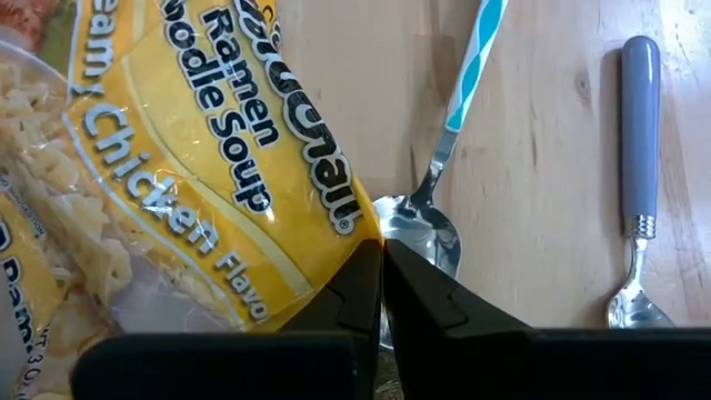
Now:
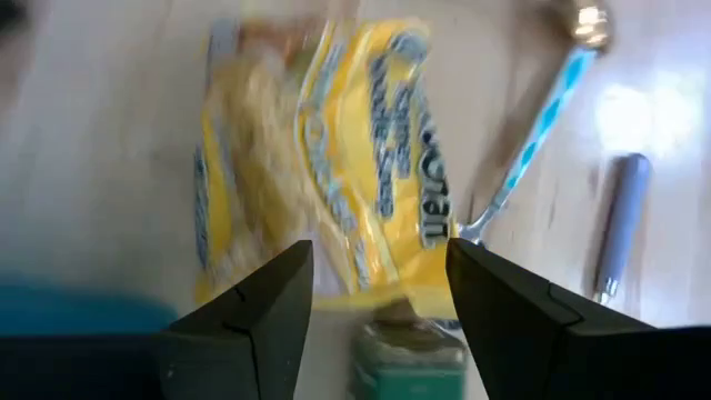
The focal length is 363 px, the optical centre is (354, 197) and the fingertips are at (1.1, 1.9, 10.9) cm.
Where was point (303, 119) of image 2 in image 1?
[80, 109]
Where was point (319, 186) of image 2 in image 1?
[130, 197]
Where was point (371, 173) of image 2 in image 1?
[214, 155]
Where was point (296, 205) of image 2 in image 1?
[101, 236]
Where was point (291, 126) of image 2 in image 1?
[63, 125]
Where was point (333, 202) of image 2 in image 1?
[168, 215]
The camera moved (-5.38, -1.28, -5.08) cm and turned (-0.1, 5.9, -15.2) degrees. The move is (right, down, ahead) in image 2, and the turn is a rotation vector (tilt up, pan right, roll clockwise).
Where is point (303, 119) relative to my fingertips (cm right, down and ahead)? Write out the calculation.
Same point in image 1: (80, 109)
Lens distortion: small
Corrected for the turn = (80, 109) rotated by (0.1, -5.9, 15.2) degrees = (53, 21)
Shift in x = 53 − 303 = -250 px
Pixels from centre = 53 − 354 = -301 px
Depth = (focal length × move right − pixels from centre × move ahead) / shift = (363 × (-5.38) − (-301) × (-5.08)) / (-250) = (-1952.94 − 1529.08) / (-250) = -3482.02 / (-250) = 13.9 cm
Right of the camera = (x − centre x) × depth / focal length = (303 − 354) × 13.9 / 363 = -2.0 cm
Down from the camera = (y − centre y) × depth / focal length = (119 − 197) × 13.9 / 363 = -3.0 cm
From the fingertips = (right, down, depth) − fingertips = (-2.0, -3.0, 13.9) − (1.1, 1.9, 10.9) = (-3.1, -4.9, 3.0) cm
Between the fingers? no
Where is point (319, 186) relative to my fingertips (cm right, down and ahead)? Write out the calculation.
Same point in image 1: (130, 197)
Lens distortion: small
Corrected for the turn = (130, 197) rotated by (0.1, -5.9, 15.2) degrees = (84, 128)
Shift in x = 84 − 319 = -235 px
Pixels from centre = 84 − 354 = -270 px
Depth = (focal length × move right − pixels from centre × move ahead) / shift = (363 × (-5.38) − (-270) × (-5.08)) / (-235) = (-1952.94 − 1371.6) / (-235) = -3324.54 / (-235) = 14.1 cm
Right of the camera = (x − centre x) × depth / focal length = (319 − 354) × 14.1 / 363 = -1.4 cm
Down from the camera = (y − centre y) × depth / focal length = (186 − 197) × 14.1 / 363 = -0.4 cm
From the fingertips = (right, down, depth) − fingertips = (-1.4, -0.4, 14.1) − (1.1, 1.9, 10.9) = (-2.5, -2.3, 3.2) cm
Between the fingers? no
